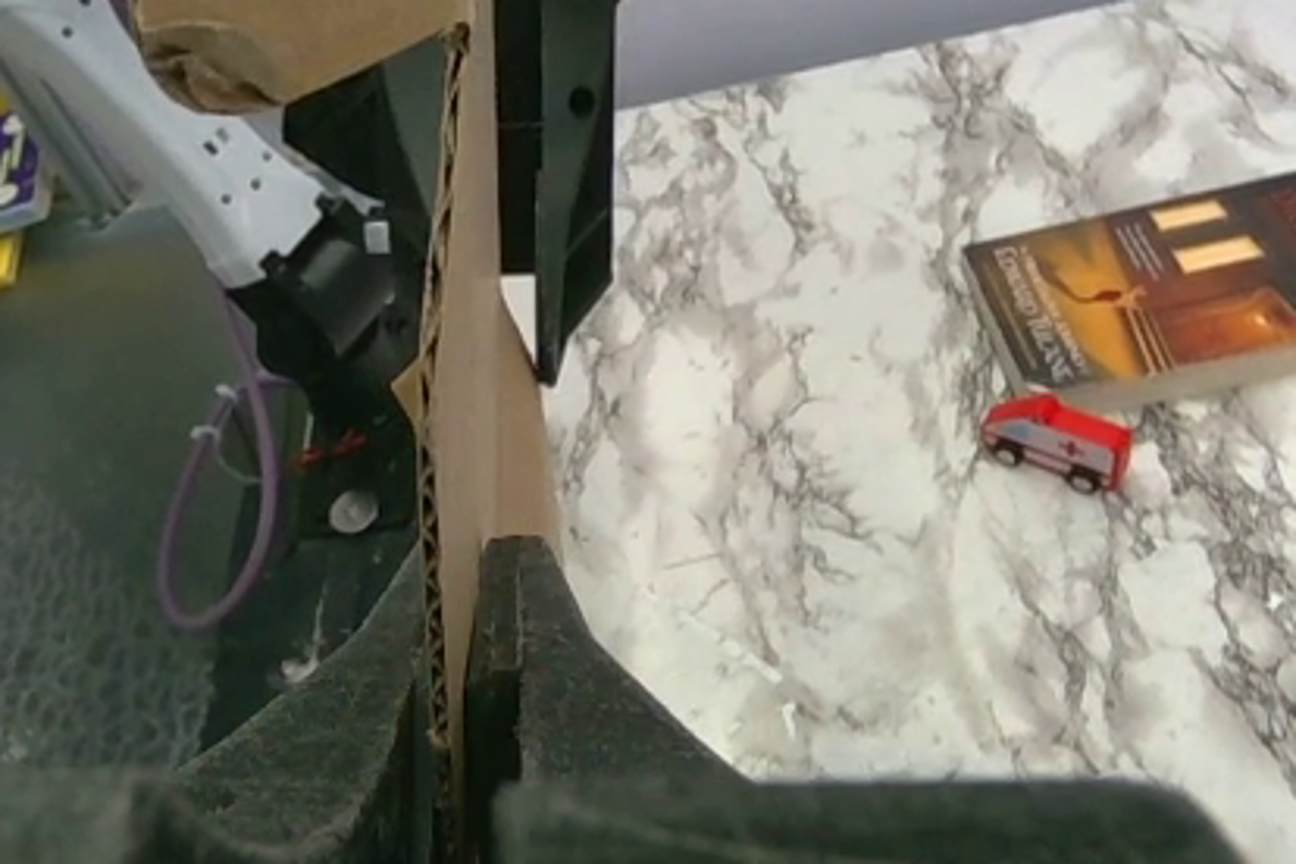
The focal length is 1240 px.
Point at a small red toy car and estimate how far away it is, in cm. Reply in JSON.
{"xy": [1044, 430], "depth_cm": 60.1}
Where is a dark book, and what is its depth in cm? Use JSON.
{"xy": [1203, 295], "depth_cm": 64.2}
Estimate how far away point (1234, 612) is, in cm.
55.2
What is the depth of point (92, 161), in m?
0.965
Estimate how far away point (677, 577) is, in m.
0.641
